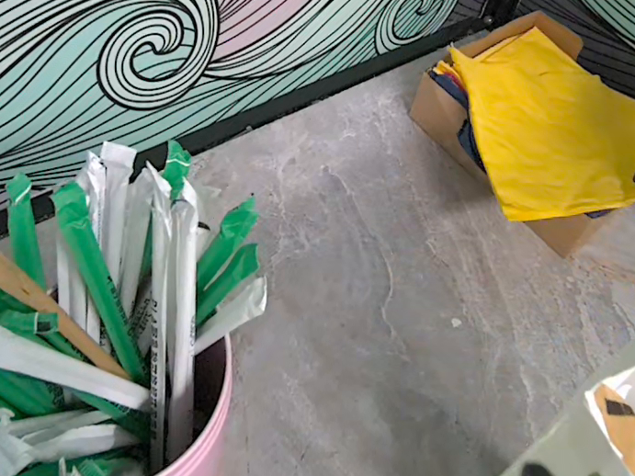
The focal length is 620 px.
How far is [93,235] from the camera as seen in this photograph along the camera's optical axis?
286 mm

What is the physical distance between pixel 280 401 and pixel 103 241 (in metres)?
0.208

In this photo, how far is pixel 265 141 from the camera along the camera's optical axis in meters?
0.592

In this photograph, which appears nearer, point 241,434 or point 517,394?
point 241,434

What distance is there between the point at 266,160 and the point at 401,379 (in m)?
0.220

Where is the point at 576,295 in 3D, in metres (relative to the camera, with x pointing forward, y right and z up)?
(0.546, 0.225, -0.044)

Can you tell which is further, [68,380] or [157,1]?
[157,1]

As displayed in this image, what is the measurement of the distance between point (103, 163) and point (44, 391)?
0.091 metres

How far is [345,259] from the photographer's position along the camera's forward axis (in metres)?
0.532

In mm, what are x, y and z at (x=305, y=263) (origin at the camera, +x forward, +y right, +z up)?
(525, -10, -17)

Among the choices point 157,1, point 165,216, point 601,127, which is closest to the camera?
point 165,216

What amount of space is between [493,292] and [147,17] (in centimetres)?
36.1

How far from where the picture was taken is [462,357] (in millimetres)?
499

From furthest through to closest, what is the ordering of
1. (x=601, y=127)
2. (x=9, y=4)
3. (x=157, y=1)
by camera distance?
(x=601, y=127) > (x=157, y=1) > (x=9, y=4)

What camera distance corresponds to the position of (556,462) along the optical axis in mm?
222

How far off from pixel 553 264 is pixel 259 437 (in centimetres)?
29.5

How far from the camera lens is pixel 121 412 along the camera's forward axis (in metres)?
0.322

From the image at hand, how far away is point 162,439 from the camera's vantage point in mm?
340

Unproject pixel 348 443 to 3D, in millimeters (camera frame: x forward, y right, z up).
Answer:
(453, 22, -128)

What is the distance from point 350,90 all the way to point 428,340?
27.0 cm

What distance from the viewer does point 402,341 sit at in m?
0.499

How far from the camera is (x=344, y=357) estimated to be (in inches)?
19.09

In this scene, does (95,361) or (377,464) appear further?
(377,464)
